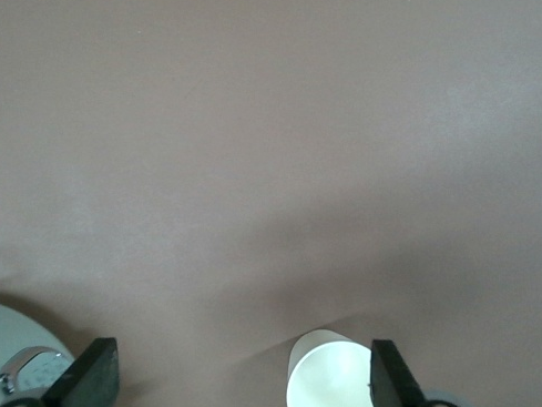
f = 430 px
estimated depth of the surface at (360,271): 39.4 cm
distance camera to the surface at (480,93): 41.2 cm
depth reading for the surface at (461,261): 40.0 cm
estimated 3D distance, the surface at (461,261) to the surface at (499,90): 17.0 cm
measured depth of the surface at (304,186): 39.6 cm
